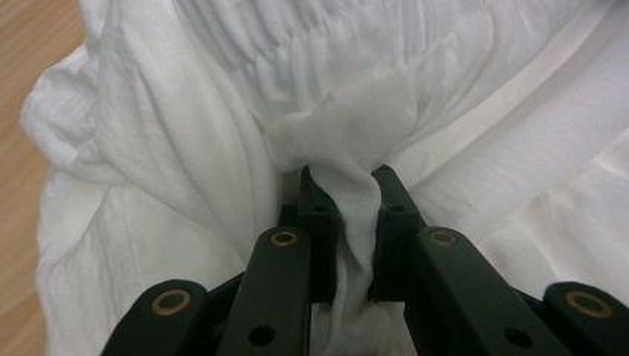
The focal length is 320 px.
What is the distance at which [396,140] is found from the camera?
112 millimetres

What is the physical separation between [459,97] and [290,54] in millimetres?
64

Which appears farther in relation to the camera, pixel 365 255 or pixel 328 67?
pixel 328 67

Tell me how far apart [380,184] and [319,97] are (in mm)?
37

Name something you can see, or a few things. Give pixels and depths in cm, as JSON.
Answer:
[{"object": "white cloth", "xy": [356, 200], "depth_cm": 8.7}]

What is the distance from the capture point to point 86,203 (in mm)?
118

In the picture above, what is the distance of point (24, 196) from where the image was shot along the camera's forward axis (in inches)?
5.99

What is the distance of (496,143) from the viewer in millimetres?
115

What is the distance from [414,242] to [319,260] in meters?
0.02

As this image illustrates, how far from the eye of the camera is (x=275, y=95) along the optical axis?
11.6 centimetres

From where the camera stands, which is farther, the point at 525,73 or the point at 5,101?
the point at 5,101

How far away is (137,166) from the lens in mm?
115

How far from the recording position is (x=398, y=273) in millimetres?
81

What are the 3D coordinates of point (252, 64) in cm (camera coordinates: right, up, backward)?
(-2.3, 4.2, -12.0)

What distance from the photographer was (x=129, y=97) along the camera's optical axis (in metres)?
0.13

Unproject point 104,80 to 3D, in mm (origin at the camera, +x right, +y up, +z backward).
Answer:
(-86, 40, -131)

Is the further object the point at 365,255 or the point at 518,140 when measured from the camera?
the point at 518,140

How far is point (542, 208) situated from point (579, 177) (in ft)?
0.05
